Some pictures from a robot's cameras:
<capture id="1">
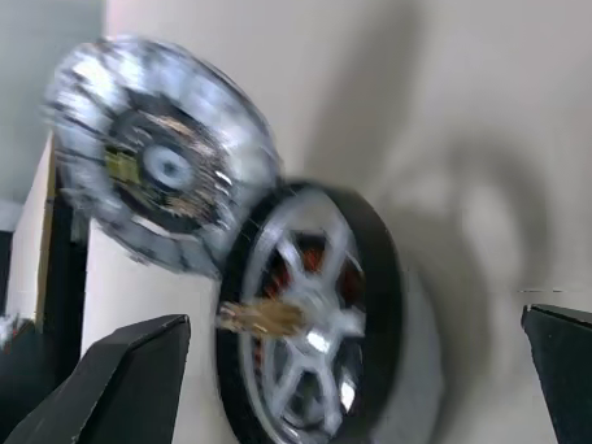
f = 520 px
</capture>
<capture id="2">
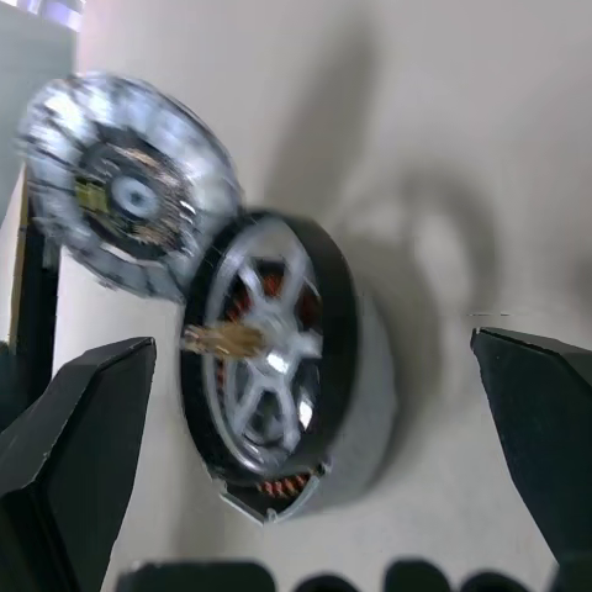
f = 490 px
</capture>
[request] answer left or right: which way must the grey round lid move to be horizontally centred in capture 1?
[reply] right
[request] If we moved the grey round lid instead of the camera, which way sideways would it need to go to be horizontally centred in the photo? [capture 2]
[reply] right
